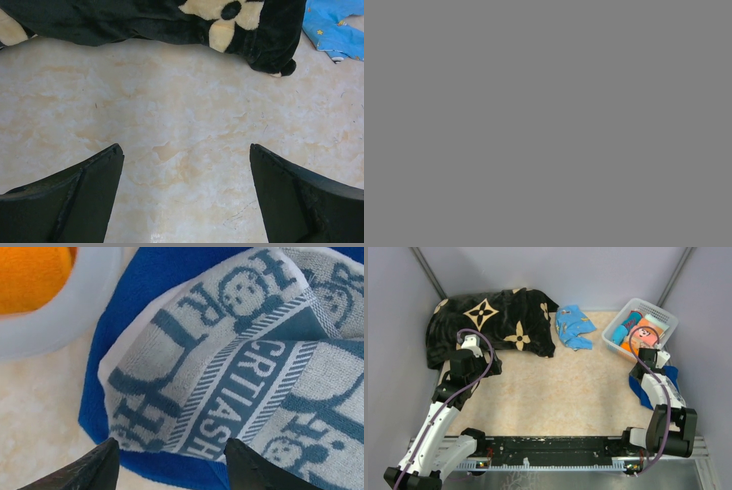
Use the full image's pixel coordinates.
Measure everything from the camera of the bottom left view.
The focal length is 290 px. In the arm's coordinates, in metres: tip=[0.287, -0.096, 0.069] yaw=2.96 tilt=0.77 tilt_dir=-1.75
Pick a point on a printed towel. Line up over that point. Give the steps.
Printed towel: pixel (301, 374)
Spot straight below the gripper: (174, 438)
Offset right in the picture ≈ 0.066 m
Offset up in the picture ≈ 0.035 m
Picture right, in the arm's axes = (cos(yaw), sin(yaw)) = (cos(2.96), sin(2.96)) = (-0.984, 0.181)
Picture up, in the arm's axes = (-sin(yaw), cos(yaw)) = (-0.181, -0.984)
Move = offset right × picture right + offset up × picture up = 0.066 × (-0.984, 0.181) + 0.035 × (-0.181, -0.984) = (-0.071, -0.022) m
Target = tip + move = (0.287, -0.096) + (-0.071, -0.022) = (0.216, -0.118) m
Length of the move = √((-0.071)² + (-0.022)²) = 0.074 m
Lined up before the move (within 0.02 m)? 0.074 ≥ 0.02, so no
